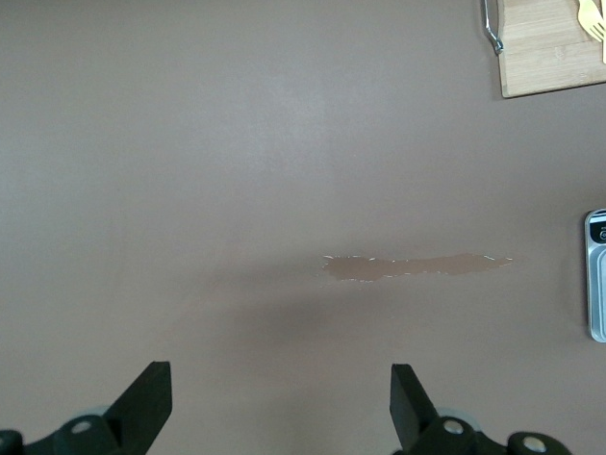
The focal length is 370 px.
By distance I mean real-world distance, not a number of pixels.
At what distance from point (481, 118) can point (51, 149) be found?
621 mm

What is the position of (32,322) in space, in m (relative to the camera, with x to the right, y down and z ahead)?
(-0.423, 0.149, 0.579)

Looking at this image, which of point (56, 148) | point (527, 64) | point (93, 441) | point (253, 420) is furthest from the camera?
point (253, 420)

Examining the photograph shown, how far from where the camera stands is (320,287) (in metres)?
0.56

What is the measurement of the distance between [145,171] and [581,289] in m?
0.68

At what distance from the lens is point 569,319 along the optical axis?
563 mm

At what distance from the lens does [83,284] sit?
1.867 feet

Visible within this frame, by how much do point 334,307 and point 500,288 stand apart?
25.4 cm

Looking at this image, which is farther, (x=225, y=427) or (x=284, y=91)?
(x=225, y=427)

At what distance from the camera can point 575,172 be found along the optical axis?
53.4 centimetres

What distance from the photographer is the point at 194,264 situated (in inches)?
22.12

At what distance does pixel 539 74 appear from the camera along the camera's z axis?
509 mm

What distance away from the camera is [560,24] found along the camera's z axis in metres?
0.50

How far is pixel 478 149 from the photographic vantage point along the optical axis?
1.744 feet

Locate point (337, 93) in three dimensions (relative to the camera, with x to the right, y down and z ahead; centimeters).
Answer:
(4.8, -18.8, 52.5)

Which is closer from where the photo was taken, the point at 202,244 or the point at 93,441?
the point at 93,441

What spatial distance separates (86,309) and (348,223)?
425 millimetres

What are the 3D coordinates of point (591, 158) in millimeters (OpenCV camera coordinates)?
(415, -100, 530)

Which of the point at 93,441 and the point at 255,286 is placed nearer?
the point at 93,441

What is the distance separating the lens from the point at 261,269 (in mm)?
561

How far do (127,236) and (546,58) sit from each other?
2.121 feet

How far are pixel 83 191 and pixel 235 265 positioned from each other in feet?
0.81

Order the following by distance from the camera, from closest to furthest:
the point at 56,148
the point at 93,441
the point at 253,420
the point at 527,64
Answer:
the point at 93,441 < the point at 527,64 < the point at 56,148 < the point at 253,420
